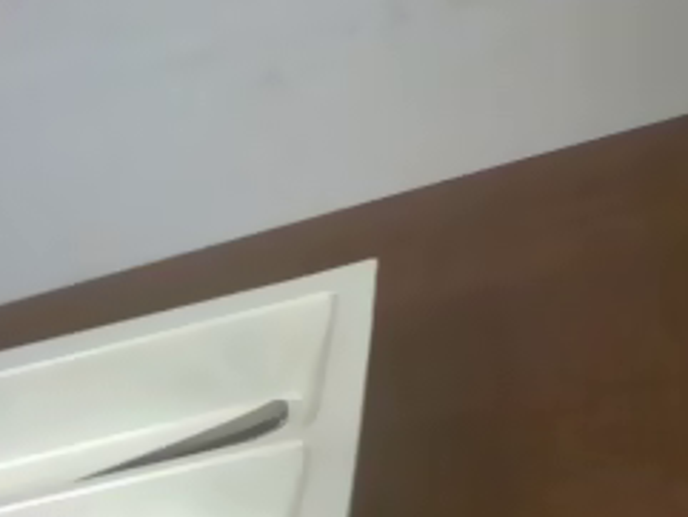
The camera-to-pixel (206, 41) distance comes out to 59 cm.
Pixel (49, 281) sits 68 cm from the camera.
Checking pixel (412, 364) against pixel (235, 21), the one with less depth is pixel (412, 364).
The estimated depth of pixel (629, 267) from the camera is 46 cm.
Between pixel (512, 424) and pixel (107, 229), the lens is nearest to pixel (512, 424).
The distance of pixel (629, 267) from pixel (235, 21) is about 29 cm.
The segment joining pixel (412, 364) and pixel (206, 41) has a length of 26 cm.
